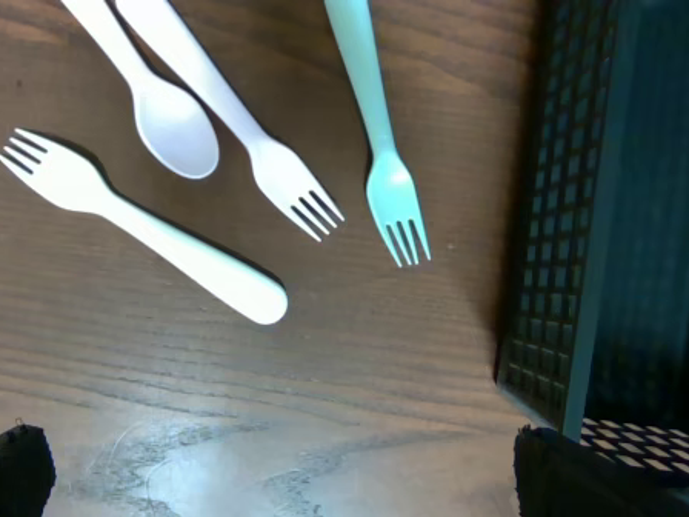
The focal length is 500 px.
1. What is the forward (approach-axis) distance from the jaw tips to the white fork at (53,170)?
17.1 centimetres
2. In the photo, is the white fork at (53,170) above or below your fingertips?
above
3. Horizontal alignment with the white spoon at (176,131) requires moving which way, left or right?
left
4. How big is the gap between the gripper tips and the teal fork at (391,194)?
18.9 centimetres
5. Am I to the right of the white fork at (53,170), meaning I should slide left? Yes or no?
yes
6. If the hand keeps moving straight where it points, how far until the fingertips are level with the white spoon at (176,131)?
18.4 centimetres
